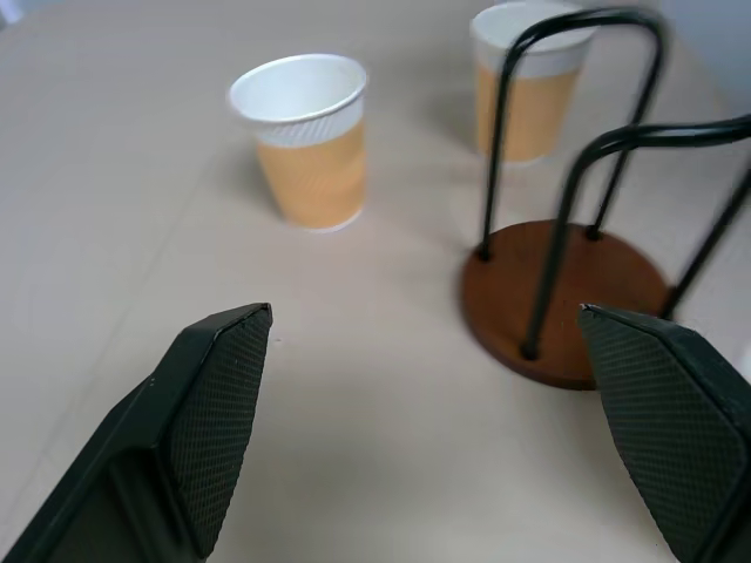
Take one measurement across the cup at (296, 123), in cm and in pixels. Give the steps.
True span ≈ 9.8 cm
Edge pixels: (295, 222), (298, 55)
Span in the image = sqrt((298 - 295)^2 + (222 - 55)^2) = 167 px
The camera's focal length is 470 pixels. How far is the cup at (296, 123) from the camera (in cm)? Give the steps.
Distance from the camera = focal length * true span / span in the image = 470 * 9.8 / 167 = 27.6 cm
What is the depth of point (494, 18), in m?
0.29
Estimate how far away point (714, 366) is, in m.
0.07
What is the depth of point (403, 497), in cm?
18.6
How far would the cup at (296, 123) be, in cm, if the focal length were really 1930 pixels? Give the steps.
Distance from the camera = focal length * true span / span in the image = 1930 * 9.8 / 167 = 113.3 cm
